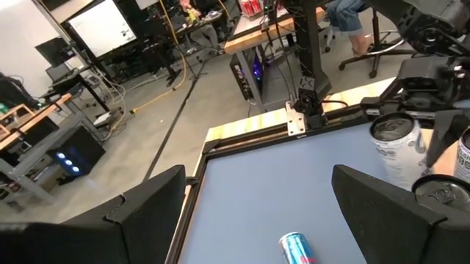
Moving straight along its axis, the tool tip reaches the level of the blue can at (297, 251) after 0.213 m.
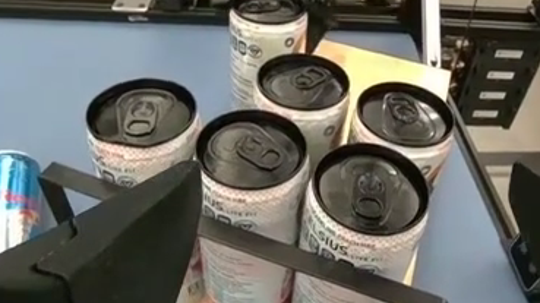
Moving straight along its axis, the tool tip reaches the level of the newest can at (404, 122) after 0.139 m.
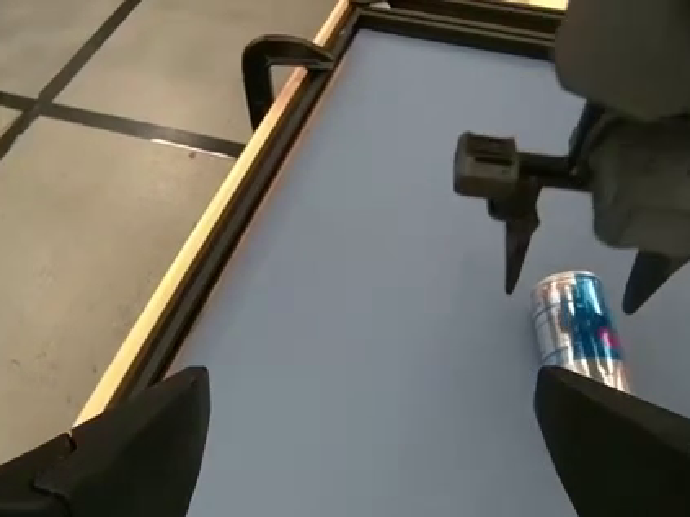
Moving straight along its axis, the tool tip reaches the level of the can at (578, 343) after 0.226 m.
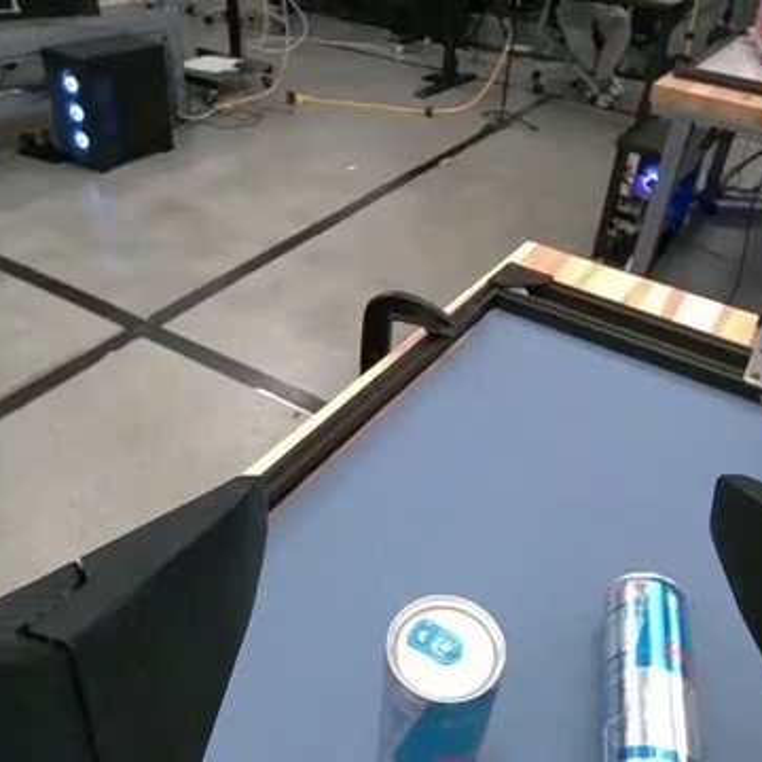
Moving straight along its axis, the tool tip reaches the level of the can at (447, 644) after 0.144 m.
